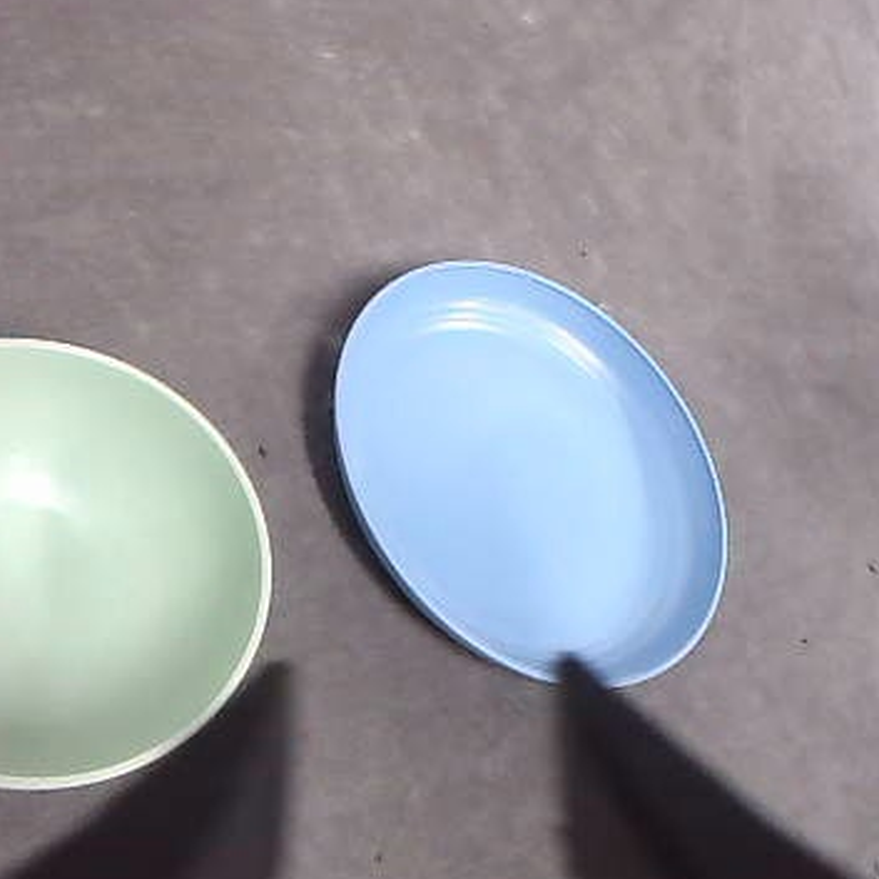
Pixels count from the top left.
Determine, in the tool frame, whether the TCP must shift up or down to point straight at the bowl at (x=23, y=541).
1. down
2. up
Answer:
1. down
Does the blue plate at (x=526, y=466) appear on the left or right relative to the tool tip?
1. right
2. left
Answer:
1. right
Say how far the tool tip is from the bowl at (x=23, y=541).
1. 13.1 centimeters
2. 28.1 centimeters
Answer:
2. 28.1 centimeters
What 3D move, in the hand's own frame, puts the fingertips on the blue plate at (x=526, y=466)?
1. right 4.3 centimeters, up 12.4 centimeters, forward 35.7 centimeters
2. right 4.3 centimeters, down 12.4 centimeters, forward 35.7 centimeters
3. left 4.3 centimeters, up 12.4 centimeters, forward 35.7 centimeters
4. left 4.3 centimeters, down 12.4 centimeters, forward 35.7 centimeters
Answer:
2. right 4.3 centimeters, down 12.4 centimeters, forward 35.7 centimeters
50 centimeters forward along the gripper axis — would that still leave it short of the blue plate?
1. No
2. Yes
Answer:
1. No
